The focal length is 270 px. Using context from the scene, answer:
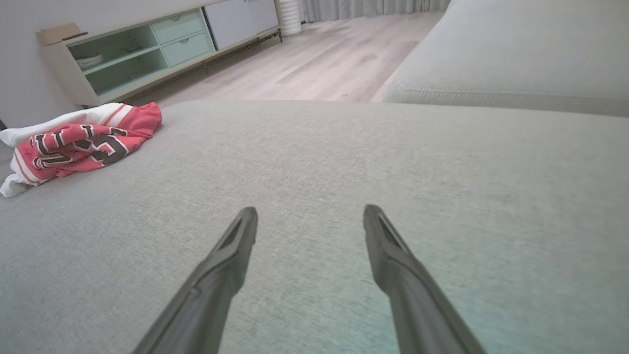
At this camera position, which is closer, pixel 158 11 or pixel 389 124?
pixel 389 124

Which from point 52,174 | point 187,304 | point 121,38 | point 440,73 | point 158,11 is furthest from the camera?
point 158,11

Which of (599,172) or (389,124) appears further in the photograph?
(389,124)

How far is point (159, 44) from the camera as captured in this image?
5.990ft

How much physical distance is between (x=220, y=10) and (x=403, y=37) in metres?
1.49

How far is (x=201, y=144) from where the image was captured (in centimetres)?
32.1

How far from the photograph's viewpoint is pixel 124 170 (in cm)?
30.3

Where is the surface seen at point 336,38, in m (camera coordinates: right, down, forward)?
(0.206, -1.301, 2.582)

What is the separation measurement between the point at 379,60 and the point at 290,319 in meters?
1.94

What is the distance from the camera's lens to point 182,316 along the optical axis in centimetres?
6.1

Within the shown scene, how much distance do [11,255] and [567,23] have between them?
36.69 inches

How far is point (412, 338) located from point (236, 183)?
0.660 feet

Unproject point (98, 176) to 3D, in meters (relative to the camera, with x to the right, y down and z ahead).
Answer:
(-0.261, -0.001, 0.308)

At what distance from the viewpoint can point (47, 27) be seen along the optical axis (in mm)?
1522

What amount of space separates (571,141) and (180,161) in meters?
0.36

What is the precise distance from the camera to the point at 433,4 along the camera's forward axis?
2.99m

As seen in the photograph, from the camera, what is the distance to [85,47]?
1.57m

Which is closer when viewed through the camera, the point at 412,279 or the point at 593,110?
the point at 412,279

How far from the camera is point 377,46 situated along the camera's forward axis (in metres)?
2.10

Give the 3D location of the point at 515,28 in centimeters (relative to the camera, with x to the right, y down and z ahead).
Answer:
(41.2, -30.5, 55.5)

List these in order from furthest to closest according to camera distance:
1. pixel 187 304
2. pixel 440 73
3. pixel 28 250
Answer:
pixel 440 73, pixel 28 250, pixel 187 304

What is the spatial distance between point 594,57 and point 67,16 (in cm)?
245.6

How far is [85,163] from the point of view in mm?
329
